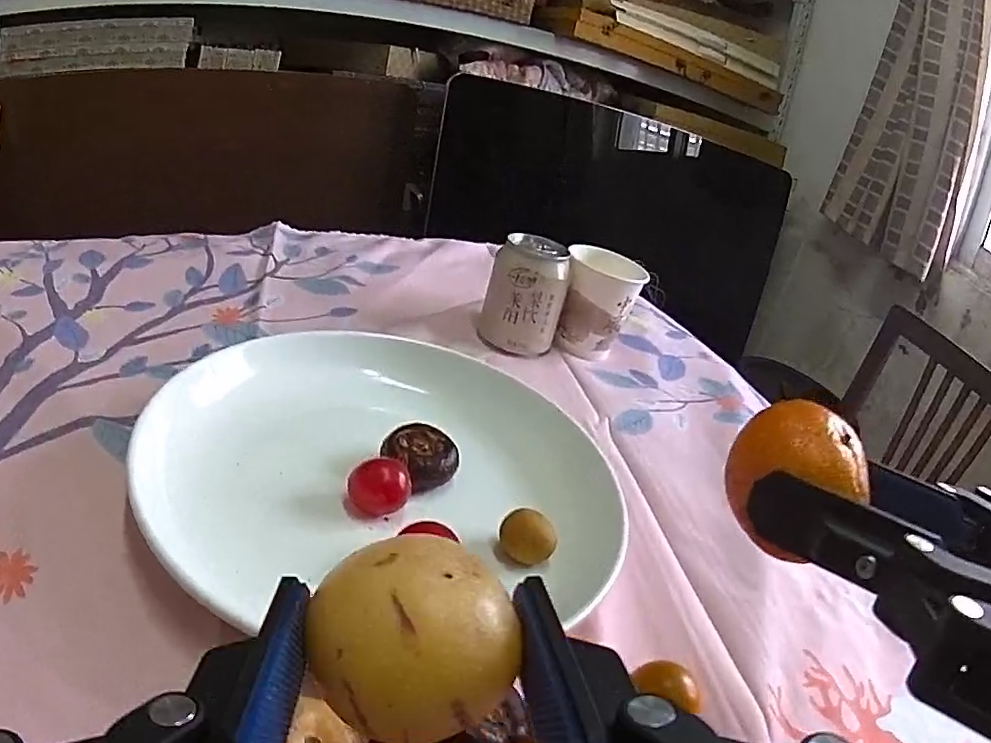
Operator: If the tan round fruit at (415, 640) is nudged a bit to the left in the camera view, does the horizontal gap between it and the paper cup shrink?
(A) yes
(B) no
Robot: (B) no
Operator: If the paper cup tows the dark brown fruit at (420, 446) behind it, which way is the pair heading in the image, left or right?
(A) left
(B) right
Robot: (B) right
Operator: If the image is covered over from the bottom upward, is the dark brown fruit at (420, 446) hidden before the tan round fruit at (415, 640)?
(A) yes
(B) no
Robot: (B) no
